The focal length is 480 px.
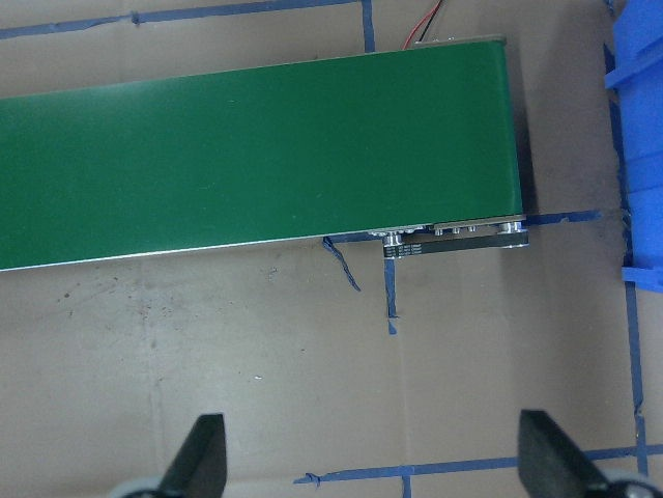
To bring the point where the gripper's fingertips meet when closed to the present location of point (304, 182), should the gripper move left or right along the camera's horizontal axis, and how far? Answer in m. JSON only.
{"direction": "left", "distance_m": 0.037}

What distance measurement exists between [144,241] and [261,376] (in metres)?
0.18

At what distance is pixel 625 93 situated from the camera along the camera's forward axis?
46.4cm

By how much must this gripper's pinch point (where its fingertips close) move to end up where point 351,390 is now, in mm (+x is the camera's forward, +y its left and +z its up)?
(328, -6, -86)

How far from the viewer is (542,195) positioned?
0.48 m

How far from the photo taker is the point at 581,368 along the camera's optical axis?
484 millimetres

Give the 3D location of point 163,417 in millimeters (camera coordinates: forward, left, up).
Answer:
(492, 174, -172)

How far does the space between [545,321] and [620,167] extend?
170 millimetres

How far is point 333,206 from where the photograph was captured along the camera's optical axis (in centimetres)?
41.6

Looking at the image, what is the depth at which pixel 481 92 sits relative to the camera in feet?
1.36

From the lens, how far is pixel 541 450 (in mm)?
129

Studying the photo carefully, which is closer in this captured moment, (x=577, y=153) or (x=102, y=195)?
(x=102, y=195)

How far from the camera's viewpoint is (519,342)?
1.592ft

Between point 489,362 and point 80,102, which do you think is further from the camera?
point 489,362

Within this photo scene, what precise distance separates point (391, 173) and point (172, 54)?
0.26m

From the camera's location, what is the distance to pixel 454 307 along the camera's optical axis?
19.13 inches

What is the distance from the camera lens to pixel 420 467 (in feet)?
1.60

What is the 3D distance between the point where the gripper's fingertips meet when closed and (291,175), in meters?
0.29

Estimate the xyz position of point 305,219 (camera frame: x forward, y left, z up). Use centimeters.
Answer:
(41.6, 2.5, 2.6)

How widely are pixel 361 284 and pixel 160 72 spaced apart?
29.7 cm

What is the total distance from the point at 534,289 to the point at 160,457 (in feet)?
1.36

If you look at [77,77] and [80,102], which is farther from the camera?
[77,77]

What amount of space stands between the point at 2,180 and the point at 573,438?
59.3 centimetres

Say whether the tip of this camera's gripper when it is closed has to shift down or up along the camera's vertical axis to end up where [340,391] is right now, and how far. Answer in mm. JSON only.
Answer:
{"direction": "down", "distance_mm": 87}

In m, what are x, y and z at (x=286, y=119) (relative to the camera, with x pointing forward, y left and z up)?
(0.416, 0.041, 0.111)
